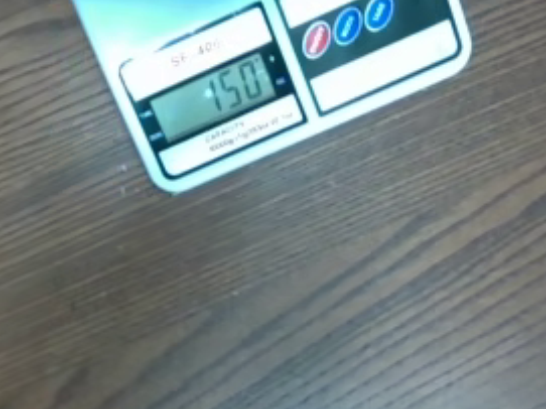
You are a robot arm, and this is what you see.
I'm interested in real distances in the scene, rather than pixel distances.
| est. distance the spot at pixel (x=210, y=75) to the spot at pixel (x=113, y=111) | 50 millimetres. |
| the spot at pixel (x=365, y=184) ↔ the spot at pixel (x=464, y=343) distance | 92 millimetres. |
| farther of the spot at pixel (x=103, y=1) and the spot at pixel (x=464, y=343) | The spot at pixel (x=464, y=343). |
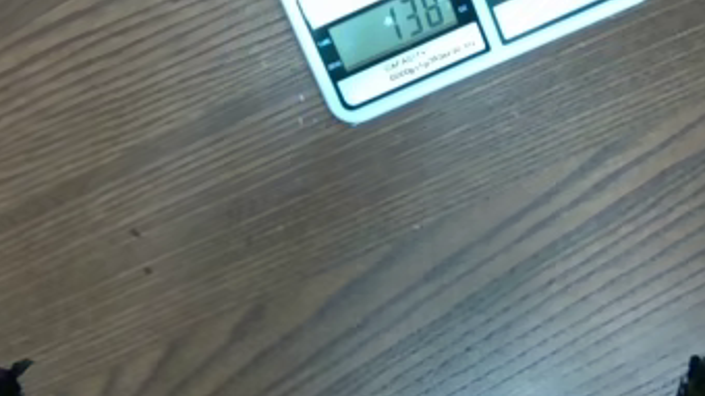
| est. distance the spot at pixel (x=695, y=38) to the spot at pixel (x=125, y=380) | 314 millimetres. |
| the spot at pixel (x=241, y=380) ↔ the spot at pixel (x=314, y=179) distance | 106 millimetres. |
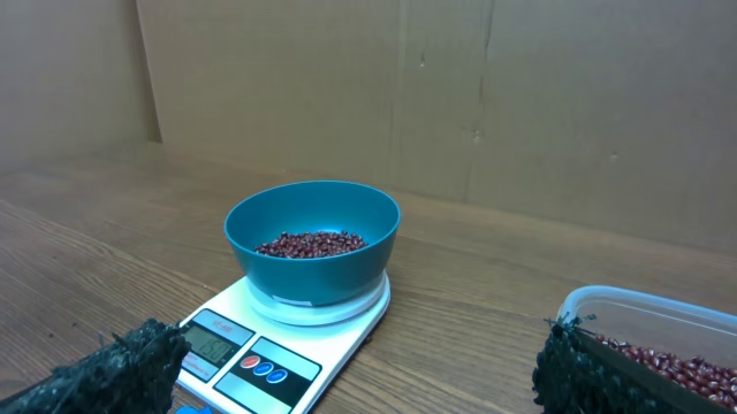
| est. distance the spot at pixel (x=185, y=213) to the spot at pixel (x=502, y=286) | 485 millimetres. |
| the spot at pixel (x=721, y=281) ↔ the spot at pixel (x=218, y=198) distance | 722 millimetres. |
